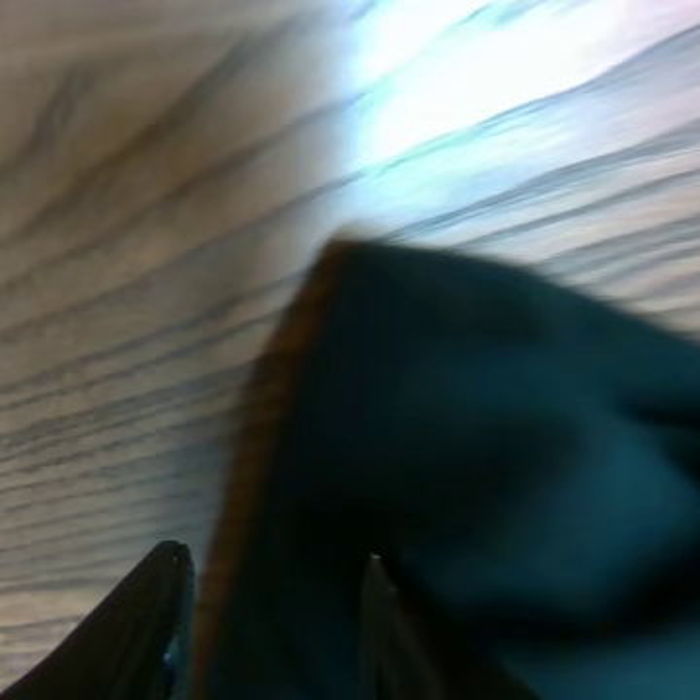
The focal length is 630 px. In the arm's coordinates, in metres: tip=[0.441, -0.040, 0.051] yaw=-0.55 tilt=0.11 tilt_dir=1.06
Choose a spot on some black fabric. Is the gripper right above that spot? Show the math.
Black fabric: pixel (619, 494)
Spot straight below the gripper: (279, 408)
Gap right in the image ≈ 0.084 m
Gap up in the image ≈ -0.021 m
Image right, in the arm's axes = (cos(yaw), sin(yaw)) = (cos(-0.55), sin(-0.55)) = (0.853, -0.523)
Image up, in the arm's axes = (-sin(yaw), cos(yaw)) = (0.523, 0.853)
Move = gap right × image right + gap up × image up = 0.084 × (0.853, -0.523) + (-0.021) × (0.523, 0.853) = (0.061, -0.062) m
Goal = tip + move = (0.441, -0.040) + (0.061, -0.062) = (0.502, -0.102) m
Length of the move = √(0.061² + (-0.062)²) = 0.087 m
Lined up (within 0.02 m)? 0.087 ≥ 0.02, so no
